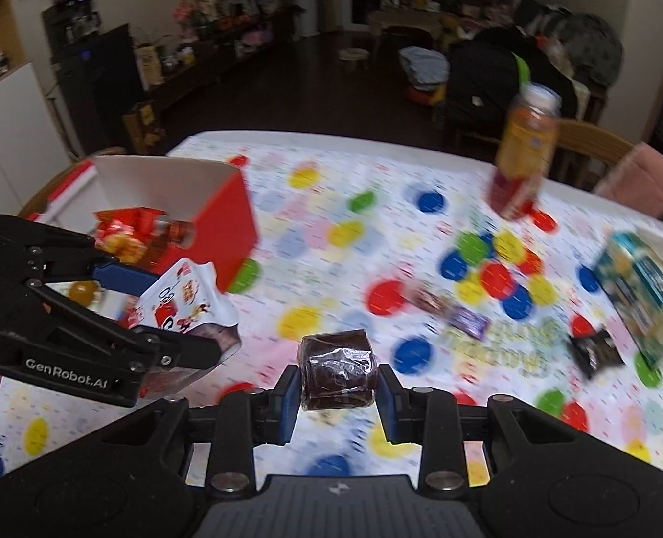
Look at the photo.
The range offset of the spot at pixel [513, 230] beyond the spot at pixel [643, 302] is 14.9 cm.
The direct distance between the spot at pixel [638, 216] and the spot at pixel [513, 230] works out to 29.5 cm.
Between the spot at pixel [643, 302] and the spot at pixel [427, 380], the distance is 27.3 cm.
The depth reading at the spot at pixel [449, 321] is 35.8 cm.
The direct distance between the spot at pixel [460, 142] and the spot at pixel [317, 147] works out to 165.5 cm.
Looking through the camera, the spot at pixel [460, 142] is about 196.3 cm away.
